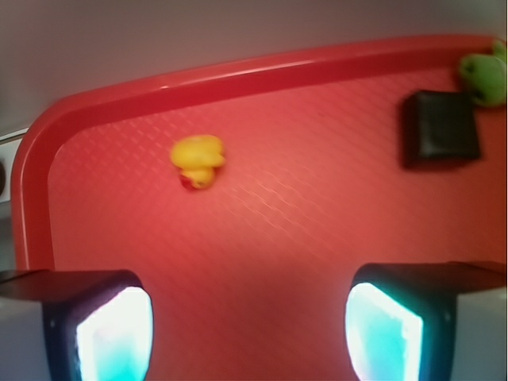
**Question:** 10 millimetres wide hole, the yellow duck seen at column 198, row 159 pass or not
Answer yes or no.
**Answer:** no

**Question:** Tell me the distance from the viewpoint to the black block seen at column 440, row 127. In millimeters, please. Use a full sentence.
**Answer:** As far as I can tell, the black block seen at column 440, row 127 is 149 millimetres from the camera.

